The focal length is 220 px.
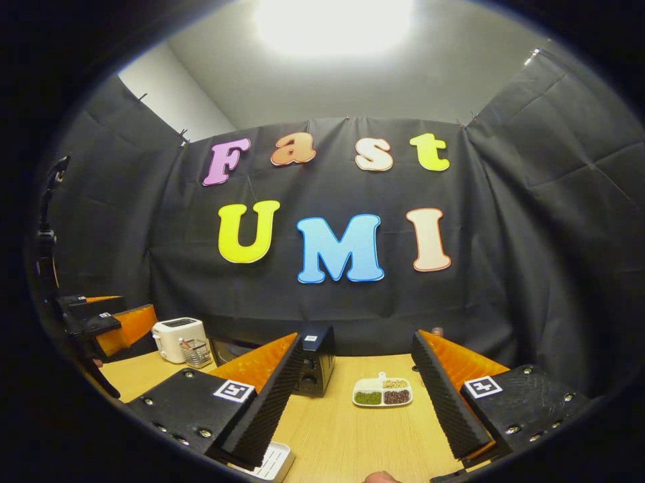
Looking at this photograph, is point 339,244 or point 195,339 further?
point 339,244

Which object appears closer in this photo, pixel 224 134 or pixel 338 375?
pixel 338 375

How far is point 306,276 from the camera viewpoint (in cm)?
83.9

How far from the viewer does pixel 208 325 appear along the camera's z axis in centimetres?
81.4

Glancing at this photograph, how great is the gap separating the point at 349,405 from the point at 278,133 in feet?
4.655

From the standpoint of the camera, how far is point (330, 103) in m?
2.048

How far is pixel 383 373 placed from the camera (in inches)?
19.37

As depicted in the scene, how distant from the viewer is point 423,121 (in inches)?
42.65

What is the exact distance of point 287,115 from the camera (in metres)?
2.300

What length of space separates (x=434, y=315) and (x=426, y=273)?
0.654 ft

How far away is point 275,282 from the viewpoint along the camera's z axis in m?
0.846

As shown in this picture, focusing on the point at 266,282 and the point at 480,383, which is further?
the point at 266,282

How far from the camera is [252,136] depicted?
3.659ft

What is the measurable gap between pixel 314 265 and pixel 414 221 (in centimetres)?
47.0

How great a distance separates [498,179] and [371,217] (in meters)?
0.707

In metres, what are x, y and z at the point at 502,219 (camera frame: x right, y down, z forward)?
(0.801, -0.124, 0.725)

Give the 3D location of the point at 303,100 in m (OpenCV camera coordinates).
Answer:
(-0.301, -1.879, 2.041)

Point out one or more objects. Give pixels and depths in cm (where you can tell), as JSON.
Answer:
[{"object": "oven", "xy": [315, 365], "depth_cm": 42.8}, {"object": "wooden table", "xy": [338, 436]}]
